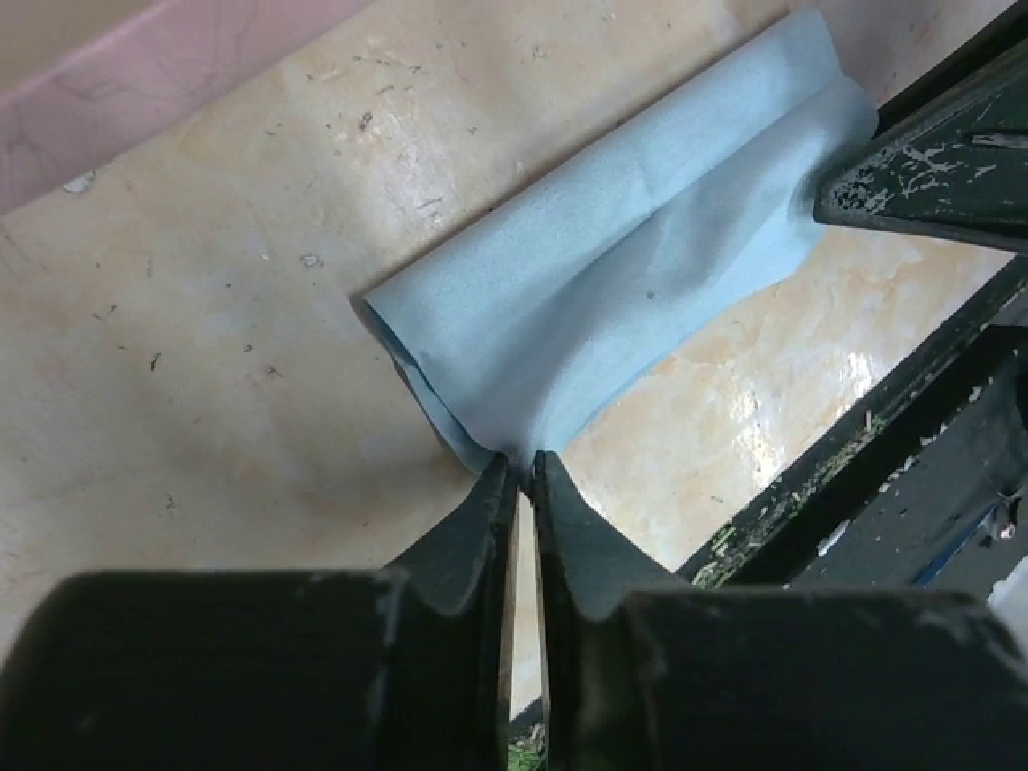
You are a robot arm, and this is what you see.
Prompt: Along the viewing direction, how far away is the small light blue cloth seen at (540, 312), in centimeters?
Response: 14.3

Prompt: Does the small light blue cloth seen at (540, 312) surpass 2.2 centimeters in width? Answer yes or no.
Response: Yes.

